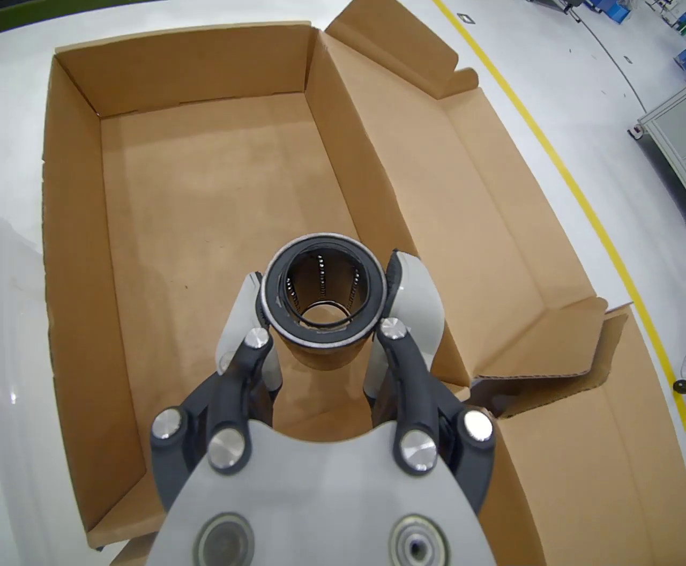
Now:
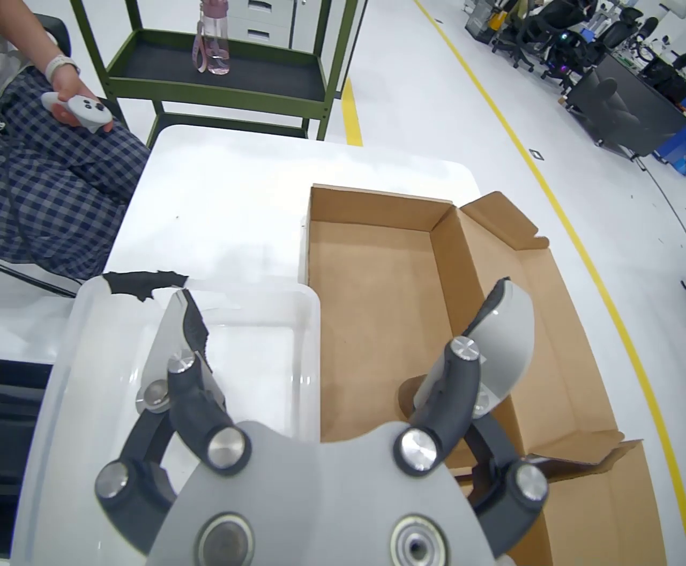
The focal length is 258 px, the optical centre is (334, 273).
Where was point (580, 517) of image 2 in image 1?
[567, 428]
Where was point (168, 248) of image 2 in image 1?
out of view
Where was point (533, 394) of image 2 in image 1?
[476, 282]
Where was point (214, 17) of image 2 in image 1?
out of view
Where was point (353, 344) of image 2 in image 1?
[201, 287]
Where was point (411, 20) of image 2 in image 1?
out of view
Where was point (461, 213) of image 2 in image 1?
[331, 40]
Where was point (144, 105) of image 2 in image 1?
out of view
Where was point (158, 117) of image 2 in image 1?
out of view
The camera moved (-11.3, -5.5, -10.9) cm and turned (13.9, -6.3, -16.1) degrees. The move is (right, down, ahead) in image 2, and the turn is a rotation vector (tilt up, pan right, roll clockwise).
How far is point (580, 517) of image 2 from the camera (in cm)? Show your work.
Same point in image 1: (567, 428)
Lens distortion: too large to triangulate
Estimated depth ≈ 23.4 cm
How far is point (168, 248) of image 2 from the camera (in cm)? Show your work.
Same point in image 1: out of view, so can't triangulate
Estimated depth ≈ 33.5 cm
